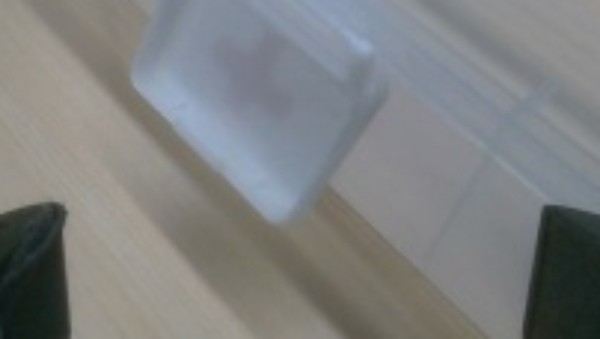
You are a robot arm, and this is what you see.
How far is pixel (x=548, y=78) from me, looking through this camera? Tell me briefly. Approximately 25.9 cm.
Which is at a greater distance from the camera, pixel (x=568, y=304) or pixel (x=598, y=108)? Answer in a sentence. Pixel (x=598, y=108) is the more distant one.
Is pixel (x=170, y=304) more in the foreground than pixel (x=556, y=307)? No
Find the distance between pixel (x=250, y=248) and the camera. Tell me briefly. About 22.3 cm from the camera.
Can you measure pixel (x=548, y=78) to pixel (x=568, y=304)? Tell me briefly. 18.3 cm or so.
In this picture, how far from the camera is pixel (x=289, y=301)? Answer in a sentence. It's 21.5 cm away.
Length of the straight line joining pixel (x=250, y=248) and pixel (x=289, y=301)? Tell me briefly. About 2.3 cm.
